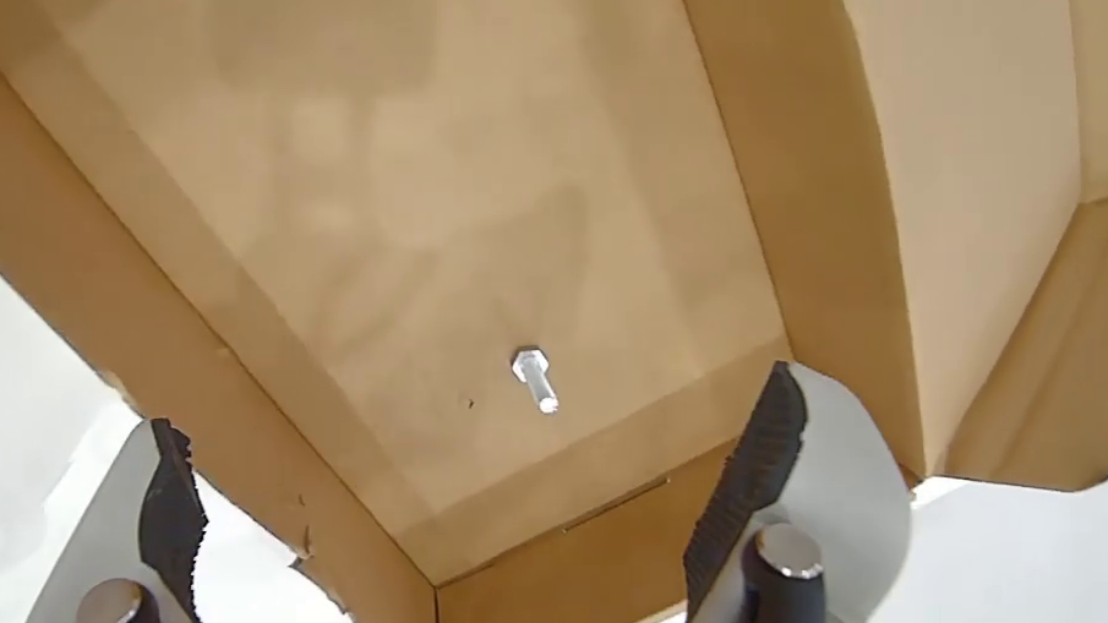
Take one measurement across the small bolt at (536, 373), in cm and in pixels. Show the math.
Physical size ≈ 2.9 cm
Opposite edges: (519, 349), (559, 406)
Size in the image = √((559 - 519)² + (406 - 349)²) = 70 px
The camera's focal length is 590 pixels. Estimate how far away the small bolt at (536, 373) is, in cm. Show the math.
Depth = focal length · physical size / size in the image = 590 · 2.9 / 70 = 24.4 cm
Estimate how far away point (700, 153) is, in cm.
21.2
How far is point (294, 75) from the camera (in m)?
0.189
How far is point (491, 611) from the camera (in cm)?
27.3
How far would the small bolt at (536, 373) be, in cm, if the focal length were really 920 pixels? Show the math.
Depth = focal length · physical size / size in the image = 920 · 2.9 / 70 = 38.1 cm
